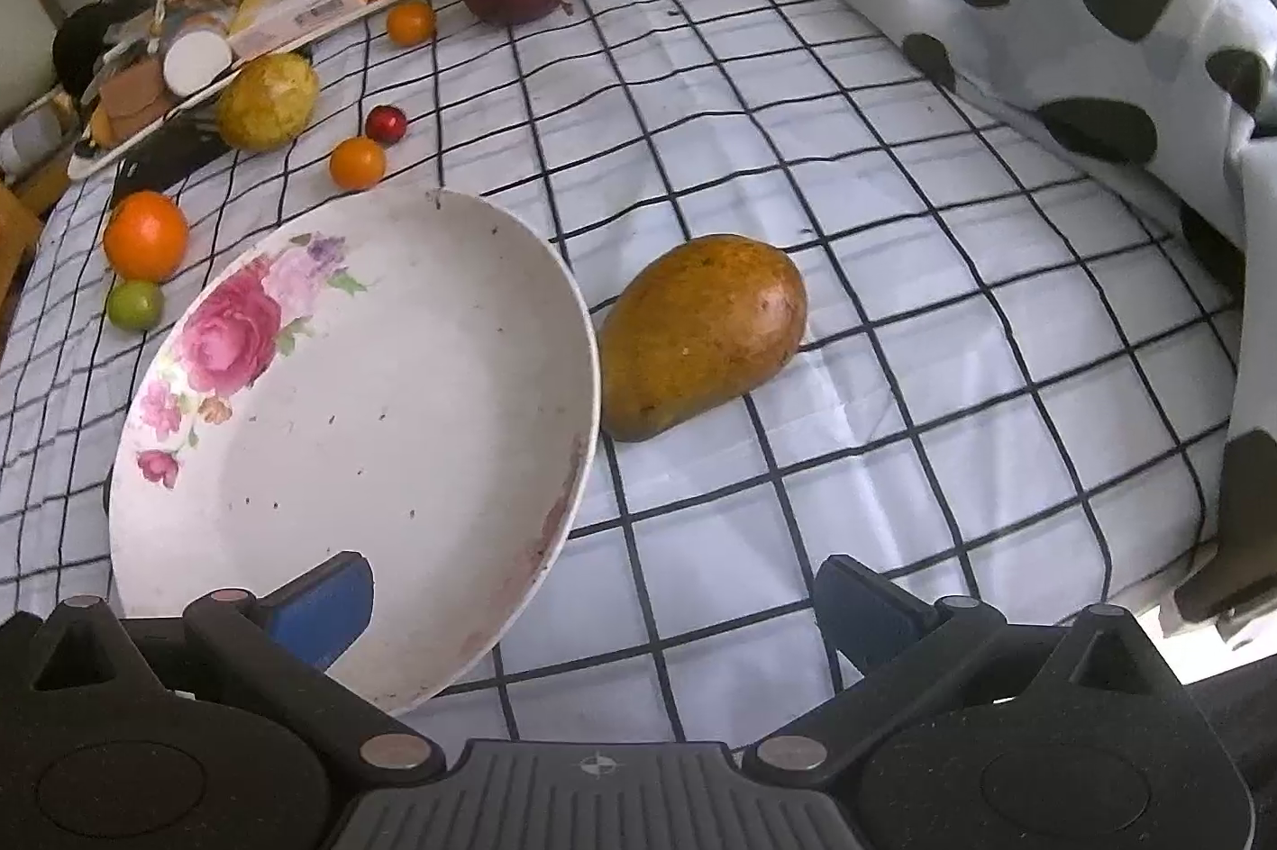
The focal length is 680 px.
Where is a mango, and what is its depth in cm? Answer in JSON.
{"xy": [699, 330], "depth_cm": 18.9}
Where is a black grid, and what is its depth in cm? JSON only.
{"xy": [831, 221], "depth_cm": 23.1}
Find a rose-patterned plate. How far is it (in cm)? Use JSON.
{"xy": [351, 435], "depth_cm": 23.3}
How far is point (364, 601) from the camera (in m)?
0.118
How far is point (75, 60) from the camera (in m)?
0.639
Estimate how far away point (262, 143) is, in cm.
32.7
